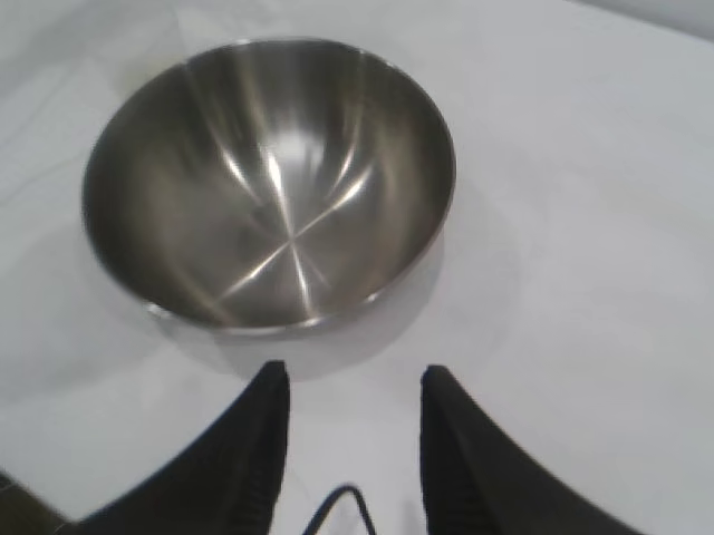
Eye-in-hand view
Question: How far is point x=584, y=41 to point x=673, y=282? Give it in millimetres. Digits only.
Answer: 210

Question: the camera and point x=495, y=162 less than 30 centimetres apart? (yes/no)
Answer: No

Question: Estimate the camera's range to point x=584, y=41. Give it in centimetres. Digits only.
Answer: 44

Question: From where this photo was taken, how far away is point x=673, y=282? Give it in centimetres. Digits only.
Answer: 32

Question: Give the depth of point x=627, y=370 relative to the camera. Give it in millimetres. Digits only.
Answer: 295

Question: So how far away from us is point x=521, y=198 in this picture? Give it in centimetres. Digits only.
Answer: 36

